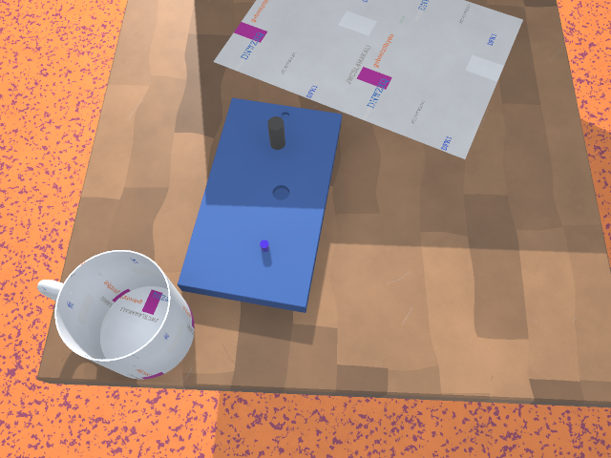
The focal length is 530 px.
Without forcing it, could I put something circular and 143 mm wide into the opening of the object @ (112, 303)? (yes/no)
No.
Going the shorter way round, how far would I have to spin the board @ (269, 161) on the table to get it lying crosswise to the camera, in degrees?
About 80°.
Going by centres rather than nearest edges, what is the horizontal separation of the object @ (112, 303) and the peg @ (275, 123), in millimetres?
About 217 mm.
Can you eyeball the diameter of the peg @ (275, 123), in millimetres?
About 15 mm.
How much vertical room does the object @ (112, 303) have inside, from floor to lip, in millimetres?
About 88 mm.
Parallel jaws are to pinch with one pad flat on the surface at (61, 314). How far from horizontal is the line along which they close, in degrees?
About 0°.
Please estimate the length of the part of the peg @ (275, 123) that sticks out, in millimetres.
About 34 mm.
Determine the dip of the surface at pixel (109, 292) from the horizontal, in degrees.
About 90°.
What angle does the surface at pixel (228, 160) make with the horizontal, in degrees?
About 0°.
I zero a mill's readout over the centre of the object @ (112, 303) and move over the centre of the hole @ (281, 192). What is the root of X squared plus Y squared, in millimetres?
About 175 mm.
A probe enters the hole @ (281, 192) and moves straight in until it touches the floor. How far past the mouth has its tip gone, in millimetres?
About 6 mm.
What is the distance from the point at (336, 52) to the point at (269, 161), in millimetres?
About 170 mm.
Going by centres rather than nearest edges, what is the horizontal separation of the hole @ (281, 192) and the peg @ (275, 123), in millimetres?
About 56 mm.
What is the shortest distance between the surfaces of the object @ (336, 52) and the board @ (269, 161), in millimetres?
About 15 mm.
